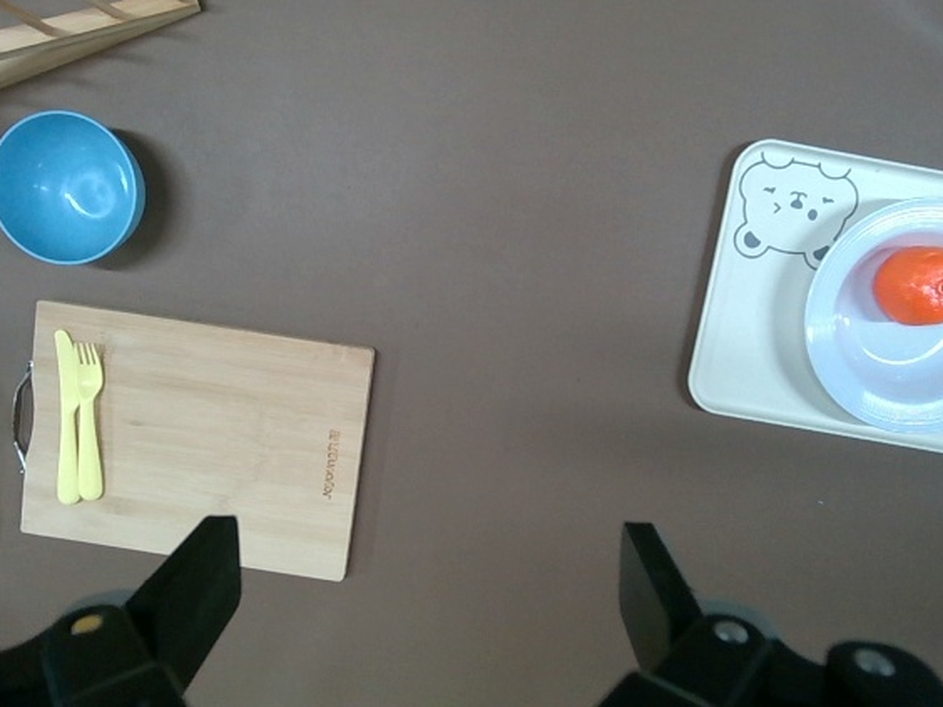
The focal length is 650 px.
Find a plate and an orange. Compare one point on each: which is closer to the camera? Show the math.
Plate: at (886, 370), depth ≈ 63.4 cm
Orange: at (923, 284), depth ≈ 57.4 cm
Depths: 57.4 < 63.4
Closer to the camera: orange
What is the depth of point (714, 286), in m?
0.63
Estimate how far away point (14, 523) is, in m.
0.66
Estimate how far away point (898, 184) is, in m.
0.62
